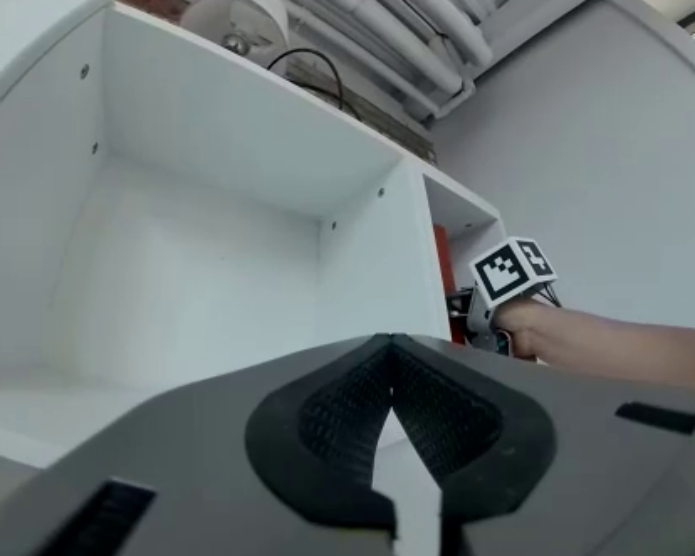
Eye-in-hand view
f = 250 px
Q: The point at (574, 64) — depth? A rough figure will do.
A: 482 mm
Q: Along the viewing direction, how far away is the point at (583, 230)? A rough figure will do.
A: 540 mm
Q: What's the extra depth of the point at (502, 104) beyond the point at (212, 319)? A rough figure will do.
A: 401 mm
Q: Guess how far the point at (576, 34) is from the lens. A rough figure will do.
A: 440 mm
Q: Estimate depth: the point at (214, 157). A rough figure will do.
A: 297 mm
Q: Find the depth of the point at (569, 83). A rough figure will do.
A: 514 mm
